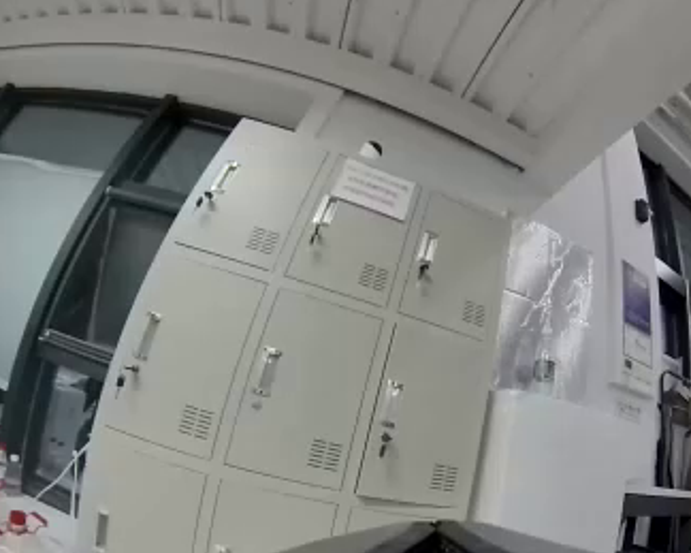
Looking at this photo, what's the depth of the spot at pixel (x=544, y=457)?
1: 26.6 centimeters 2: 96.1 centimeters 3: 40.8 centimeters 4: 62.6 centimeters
4

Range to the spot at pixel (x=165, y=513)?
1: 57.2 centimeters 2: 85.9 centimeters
1

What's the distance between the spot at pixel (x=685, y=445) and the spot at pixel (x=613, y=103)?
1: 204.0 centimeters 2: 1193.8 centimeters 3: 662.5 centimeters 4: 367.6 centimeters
1

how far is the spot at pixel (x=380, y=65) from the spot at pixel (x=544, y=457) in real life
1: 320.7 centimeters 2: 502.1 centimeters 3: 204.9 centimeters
3

